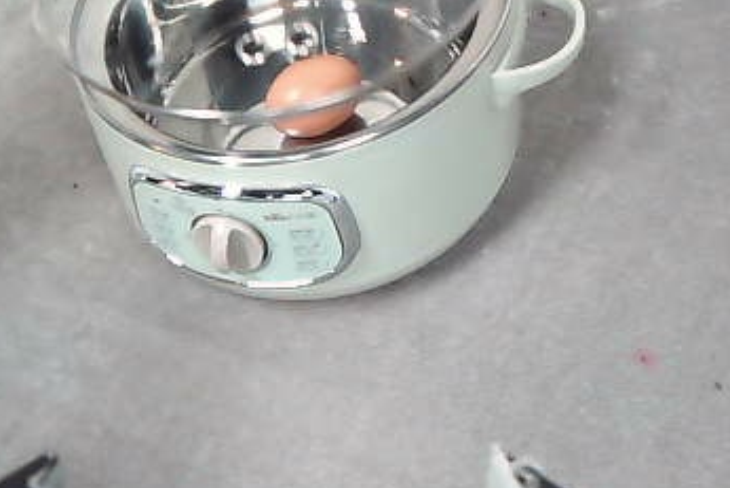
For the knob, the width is 39 millimetres.
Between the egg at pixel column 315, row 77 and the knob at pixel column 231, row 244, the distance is 125 millimetres.
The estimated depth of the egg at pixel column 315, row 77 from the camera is 539 millimetres.
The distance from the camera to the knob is 474 millimetres.
